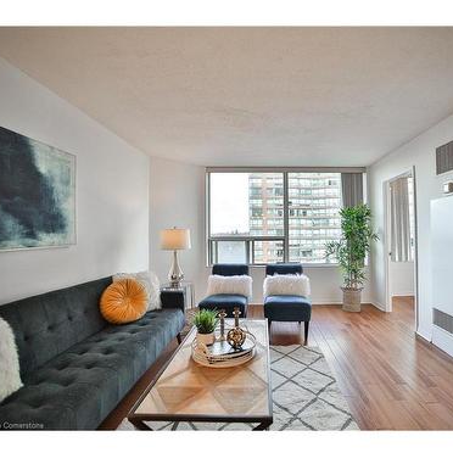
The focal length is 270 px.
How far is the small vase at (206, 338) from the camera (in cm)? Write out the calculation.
Edge pixels: (196, 339), (215, 339)
Real size ≈ 14.1 cm
Size in the image = 215 - 196 = 19 px
Depth = focal length × real size / size in the image = 270 × 14.1 / 19 = 200.4 cm
